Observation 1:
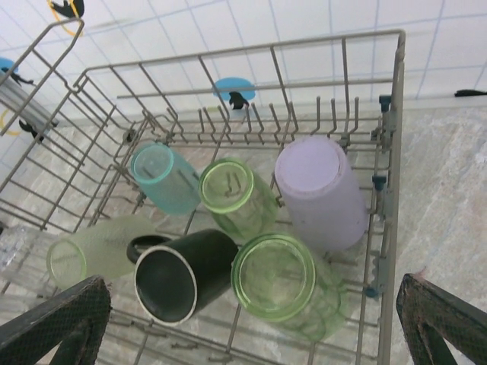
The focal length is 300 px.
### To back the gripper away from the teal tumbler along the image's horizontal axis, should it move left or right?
right

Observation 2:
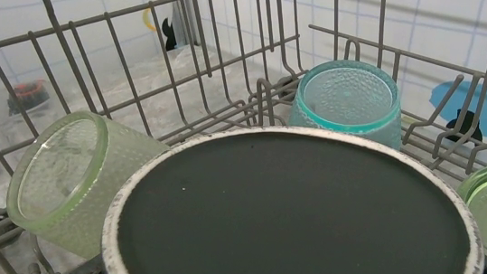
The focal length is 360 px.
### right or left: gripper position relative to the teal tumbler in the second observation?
left

